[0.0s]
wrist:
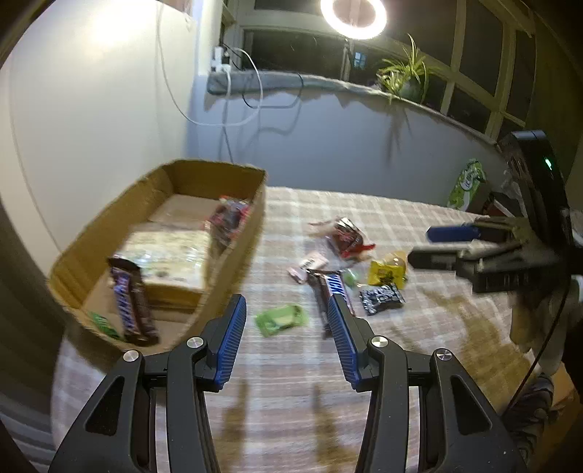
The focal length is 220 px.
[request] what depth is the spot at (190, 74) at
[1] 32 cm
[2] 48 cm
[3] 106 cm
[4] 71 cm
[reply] 2
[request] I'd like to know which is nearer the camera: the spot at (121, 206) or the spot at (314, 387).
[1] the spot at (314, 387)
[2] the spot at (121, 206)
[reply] 1
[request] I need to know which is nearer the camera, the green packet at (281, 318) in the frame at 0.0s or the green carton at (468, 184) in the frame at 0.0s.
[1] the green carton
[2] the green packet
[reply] 2
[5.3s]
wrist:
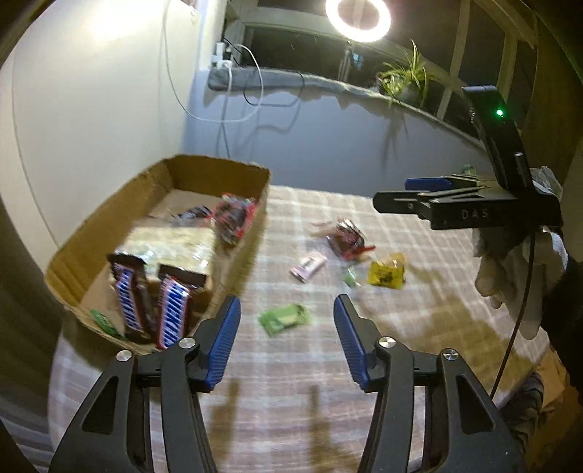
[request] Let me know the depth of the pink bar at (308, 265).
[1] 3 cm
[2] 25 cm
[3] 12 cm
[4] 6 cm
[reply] 2
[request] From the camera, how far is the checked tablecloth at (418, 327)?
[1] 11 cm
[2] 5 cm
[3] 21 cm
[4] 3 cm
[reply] 3
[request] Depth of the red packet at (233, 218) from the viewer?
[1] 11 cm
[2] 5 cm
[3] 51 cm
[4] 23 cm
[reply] 4
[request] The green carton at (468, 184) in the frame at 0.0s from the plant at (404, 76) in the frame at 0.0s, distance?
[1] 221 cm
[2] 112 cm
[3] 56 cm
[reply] 3
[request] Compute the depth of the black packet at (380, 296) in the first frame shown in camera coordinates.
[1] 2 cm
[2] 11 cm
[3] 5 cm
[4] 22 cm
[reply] 4
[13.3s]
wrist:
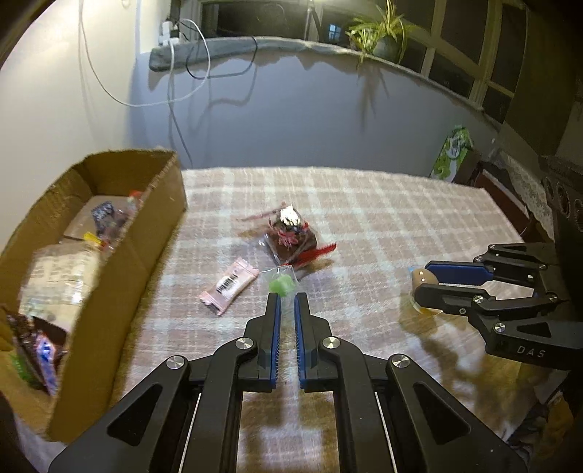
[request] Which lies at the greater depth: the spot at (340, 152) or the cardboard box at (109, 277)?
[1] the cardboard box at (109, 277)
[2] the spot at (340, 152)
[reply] 2
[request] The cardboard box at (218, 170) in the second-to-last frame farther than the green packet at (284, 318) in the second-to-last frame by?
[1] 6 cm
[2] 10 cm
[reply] 2
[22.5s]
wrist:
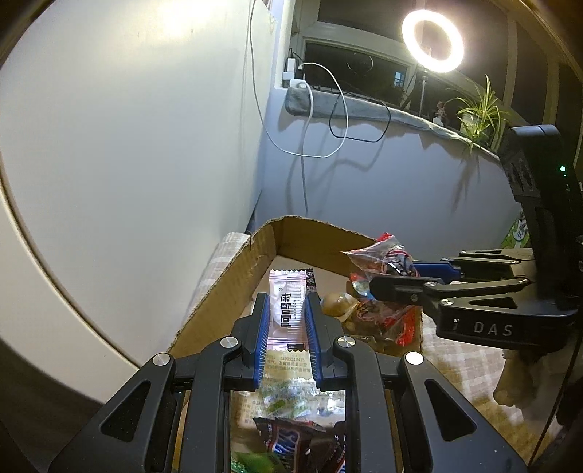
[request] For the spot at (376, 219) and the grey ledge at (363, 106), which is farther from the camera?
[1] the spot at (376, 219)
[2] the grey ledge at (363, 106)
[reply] 1
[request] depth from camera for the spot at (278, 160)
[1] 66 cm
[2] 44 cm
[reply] 1
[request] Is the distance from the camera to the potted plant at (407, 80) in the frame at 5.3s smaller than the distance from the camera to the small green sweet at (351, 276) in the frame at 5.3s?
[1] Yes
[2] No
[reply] 2
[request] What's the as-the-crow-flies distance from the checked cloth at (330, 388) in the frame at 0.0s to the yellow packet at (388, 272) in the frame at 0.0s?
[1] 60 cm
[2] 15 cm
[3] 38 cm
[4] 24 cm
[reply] 2
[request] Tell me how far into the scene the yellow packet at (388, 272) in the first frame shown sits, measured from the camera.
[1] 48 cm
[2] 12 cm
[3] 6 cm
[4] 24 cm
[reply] 4
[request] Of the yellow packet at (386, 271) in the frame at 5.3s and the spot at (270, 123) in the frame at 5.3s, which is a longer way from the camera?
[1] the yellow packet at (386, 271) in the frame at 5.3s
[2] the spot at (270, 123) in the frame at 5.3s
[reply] 2
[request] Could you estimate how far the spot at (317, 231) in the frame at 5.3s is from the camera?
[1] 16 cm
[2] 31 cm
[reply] 2
